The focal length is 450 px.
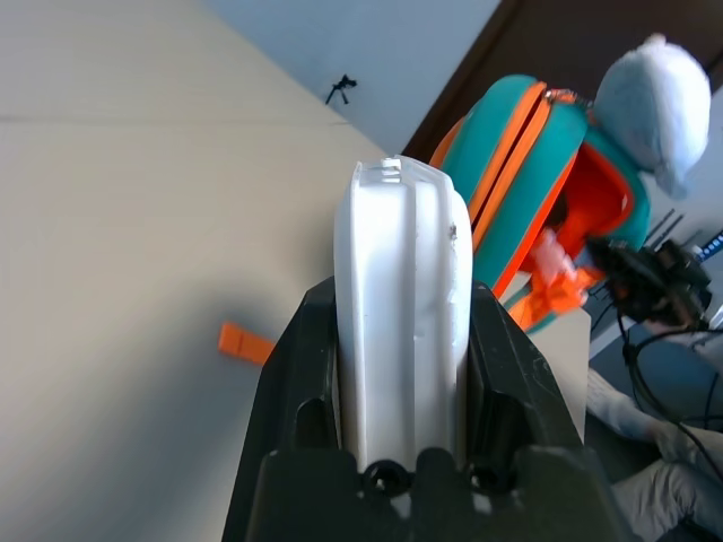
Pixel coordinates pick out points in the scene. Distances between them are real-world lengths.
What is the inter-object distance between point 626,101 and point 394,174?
0.286m

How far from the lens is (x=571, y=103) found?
32.2 cm

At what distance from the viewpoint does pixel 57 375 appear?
232 millimetres

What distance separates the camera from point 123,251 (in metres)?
0.320

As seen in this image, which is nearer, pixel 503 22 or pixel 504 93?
pixel 504 93

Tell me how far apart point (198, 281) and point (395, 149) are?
92.03 inches

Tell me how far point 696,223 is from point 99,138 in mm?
2440

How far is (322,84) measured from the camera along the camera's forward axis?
2.558 m

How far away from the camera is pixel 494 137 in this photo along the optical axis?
309 millimetres

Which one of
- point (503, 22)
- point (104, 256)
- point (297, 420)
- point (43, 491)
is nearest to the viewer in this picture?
point (297, 420)

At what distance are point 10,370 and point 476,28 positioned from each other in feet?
7.941

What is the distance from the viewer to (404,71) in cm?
237.0

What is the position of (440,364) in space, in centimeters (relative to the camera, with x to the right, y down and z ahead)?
(1.5, 1.8, 8.8)

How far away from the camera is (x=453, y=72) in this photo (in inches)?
89.40

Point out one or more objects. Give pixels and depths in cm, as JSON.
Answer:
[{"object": "case", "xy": [404, 304], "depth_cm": 8.8}]

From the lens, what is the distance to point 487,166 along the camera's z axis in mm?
310

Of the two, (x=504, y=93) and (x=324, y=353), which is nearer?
(x=324, y=353)

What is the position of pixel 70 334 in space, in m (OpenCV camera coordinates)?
(-0.168, 0.035, 0.252)
